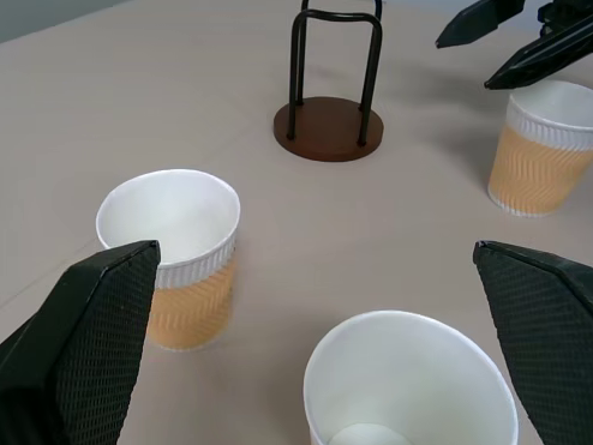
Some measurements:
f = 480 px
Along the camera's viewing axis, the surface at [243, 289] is 31.4 cm out.
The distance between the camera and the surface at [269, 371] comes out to 27.0 cm.
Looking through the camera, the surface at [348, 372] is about 21.1 cm away.
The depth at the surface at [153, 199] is 25.9 cm.
